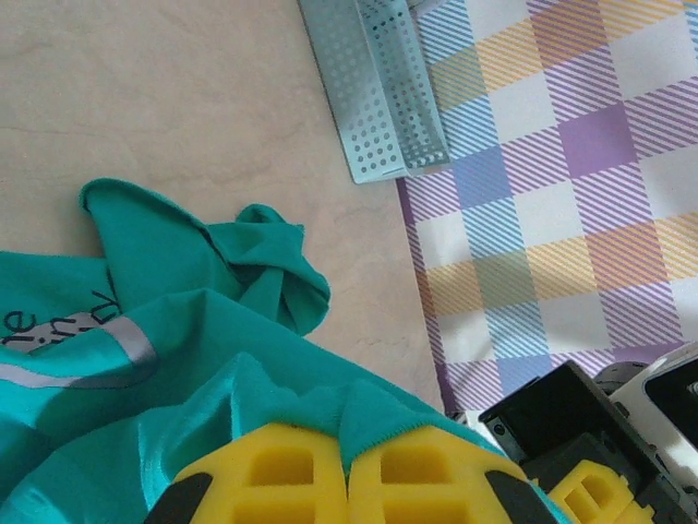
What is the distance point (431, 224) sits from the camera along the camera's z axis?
0.776 meters

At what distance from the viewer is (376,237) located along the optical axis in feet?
2.056

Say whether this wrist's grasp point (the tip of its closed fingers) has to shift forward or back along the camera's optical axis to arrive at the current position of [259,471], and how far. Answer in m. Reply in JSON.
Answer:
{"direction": "back", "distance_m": 0.022}

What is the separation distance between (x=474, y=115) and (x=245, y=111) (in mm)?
436

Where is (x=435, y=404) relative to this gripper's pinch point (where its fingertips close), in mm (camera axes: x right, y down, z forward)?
(146, 188, 583)

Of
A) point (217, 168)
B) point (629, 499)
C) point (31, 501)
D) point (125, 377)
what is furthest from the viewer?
point (217, 168)

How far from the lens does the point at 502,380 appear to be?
2.393 feet

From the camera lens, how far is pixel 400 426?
0.076 metres

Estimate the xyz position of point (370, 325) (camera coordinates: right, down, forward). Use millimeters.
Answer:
(36, 82, 562)

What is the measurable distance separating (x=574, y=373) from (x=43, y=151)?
1.084ft

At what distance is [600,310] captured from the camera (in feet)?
2.112

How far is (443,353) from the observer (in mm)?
781

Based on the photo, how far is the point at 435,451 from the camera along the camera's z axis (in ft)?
0.230

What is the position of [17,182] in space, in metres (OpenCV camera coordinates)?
(-0.198, -0.049, 0.258)

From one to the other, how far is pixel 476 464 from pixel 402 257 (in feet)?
2.053

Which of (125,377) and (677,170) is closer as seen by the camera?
(125,377)

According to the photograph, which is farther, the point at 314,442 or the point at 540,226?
the point at 540,226

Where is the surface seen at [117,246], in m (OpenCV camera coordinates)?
(-0.143, -0.011, 0.270)

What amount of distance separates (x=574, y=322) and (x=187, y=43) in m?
0.646

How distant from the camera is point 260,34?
0.491m

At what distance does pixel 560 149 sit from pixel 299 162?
1.377ft

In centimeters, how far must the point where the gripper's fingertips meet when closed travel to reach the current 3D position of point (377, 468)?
2.9

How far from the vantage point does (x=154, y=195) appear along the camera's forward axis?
0.290 m

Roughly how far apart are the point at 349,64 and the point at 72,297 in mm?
445

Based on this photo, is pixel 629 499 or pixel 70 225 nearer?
pixel 629 499

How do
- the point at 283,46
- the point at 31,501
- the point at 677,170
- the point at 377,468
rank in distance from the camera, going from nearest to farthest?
the point at 377,468
the point at 31,501
the point at 283,46
the point at 677,170

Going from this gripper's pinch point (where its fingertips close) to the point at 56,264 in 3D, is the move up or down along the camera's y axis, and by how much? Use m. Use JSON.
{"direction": "up", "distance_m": 0.034}
